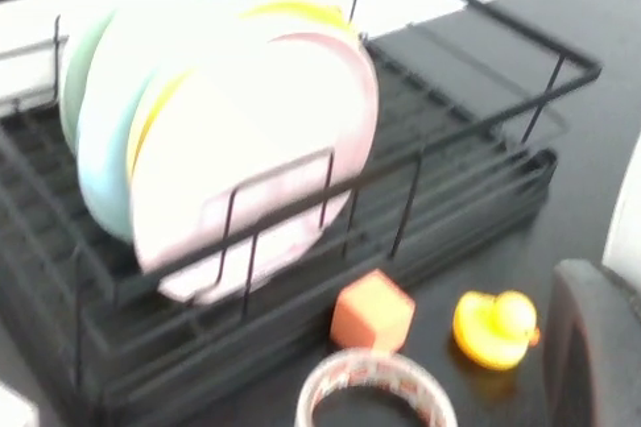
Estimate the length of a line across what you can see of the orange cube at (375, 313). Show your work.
Actual size ~ 5.0 cm
Edge pixels: (337, 302), (410, 323)
Size in pixels = sqrt((410 - 337)**2 + (323 - 302)**2) = 76 px
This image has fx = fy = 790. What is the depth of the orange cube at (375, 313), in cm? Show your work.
Distance from the camera = focal length * actual size / size in pixels = 790 * 5.0 / 76 = 52.0 cm
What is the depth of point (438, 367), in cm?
53.3
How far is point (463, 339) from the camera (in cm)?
54.0
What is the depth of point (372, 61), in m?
0.846
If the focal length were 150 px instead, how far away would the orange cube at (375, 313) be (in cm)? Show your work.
Distance from the camera = focal length * actual size / size in pixels = 150 * 5.0 / 76 = 9.9 cm
